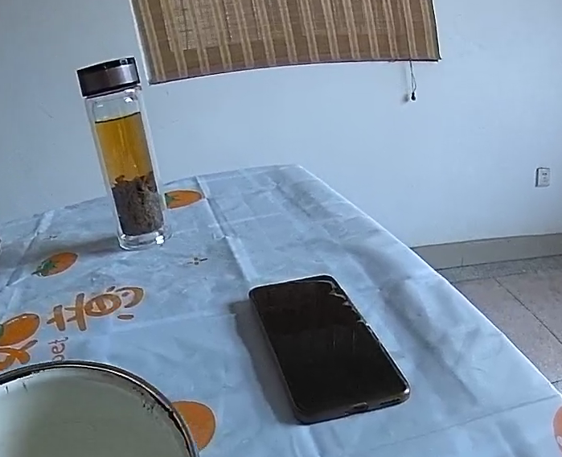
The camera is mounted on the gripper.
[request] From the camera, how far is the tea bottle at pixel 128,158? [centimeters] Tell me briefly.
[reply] The camera is 53 cm from the tea bottle at pixel 128,158.
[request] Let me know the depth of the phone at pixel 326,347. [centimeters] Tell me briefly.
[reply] Looks like 33 cm.
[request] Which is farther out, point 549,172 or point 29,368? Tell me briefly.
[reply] Point 549,172.
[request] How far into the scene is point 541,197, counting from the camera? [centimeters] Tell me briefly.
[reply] Point 541,197 sits about 226 cm away.
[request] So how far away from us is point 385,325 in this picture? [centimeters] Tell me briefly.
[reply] I'd estimate 36 cm.
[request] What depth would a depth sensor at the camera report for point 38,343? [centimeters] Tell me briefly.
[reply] Looks like 37 cm.
